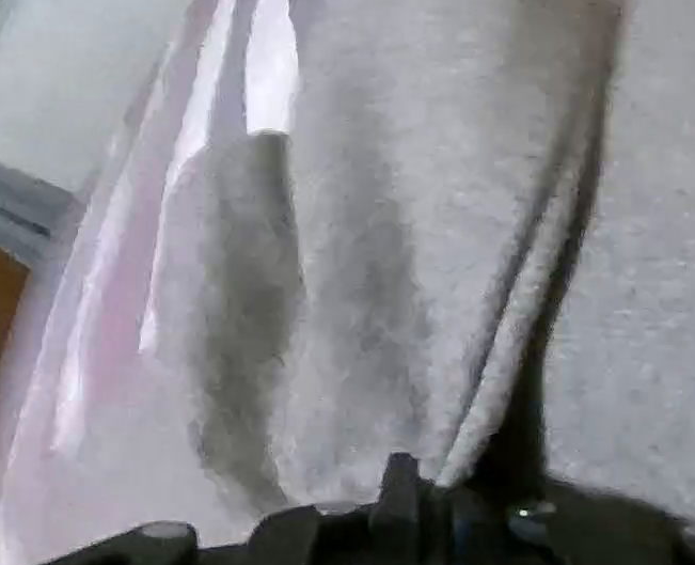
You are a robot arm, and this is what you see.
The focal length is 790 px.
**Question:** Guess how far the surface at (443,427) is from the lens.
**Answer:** 0.14 m

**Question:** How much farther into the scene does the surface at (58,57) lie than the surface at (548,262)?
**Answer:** 1.83 m

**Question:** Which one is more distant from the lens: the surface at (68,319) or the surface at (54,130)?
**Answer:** The surface at (54,130)

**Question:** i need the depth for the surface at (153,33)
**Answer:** 1.96 m

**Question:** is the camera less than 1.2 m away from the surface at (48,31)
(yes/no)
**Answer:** No

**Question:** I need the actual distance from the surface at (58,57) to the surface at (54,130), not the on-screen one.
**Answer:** 0.21 m

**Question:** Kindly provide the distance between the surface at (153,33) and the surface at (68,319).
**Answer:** 1.43 m

